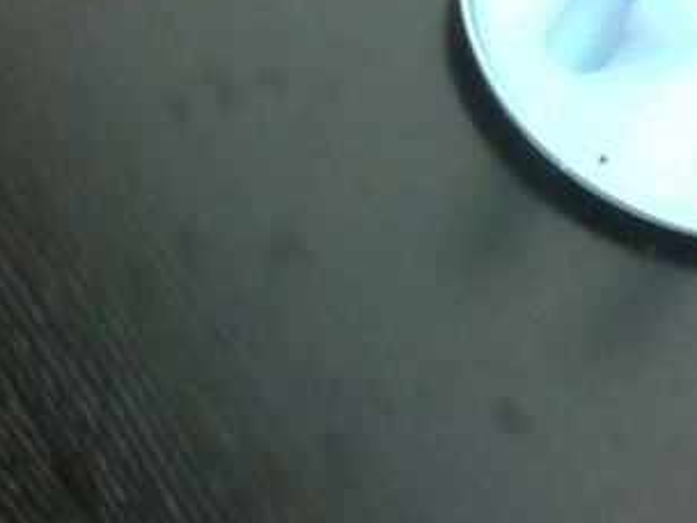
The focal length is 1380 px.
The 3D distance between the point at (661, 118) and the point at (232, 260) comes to 17 cm.
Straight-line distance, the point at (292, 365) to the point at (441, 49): 14 cm.
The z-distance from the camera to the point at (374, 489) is 40 cm.
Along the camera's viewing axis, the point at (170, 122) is 45 cm out.
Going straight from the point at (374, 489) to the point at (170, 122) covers 14 cm.
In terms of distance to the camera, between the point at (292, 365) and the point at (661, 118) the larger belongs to the point at (661, 118).
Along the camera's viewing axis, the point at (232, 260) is 43 cm out.
